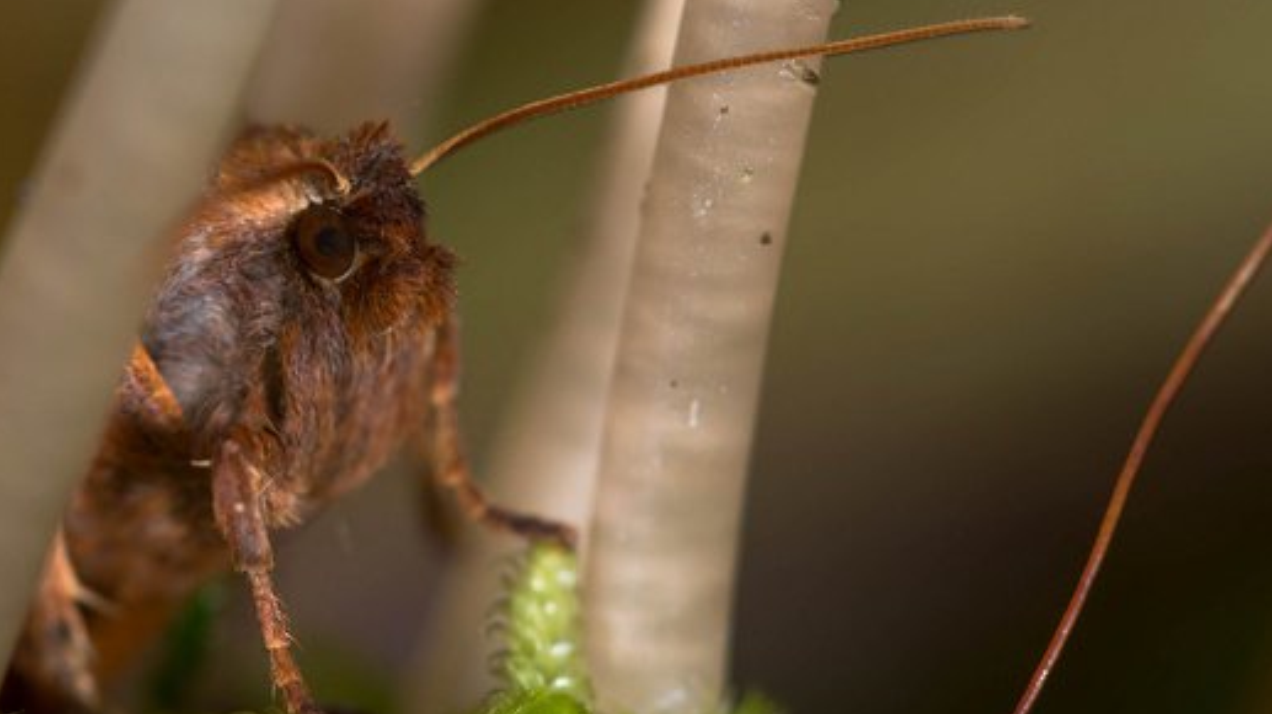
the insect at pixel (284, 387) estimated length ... 2.1 centimeters
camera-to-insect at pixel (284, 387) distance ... 5.6 centimeters
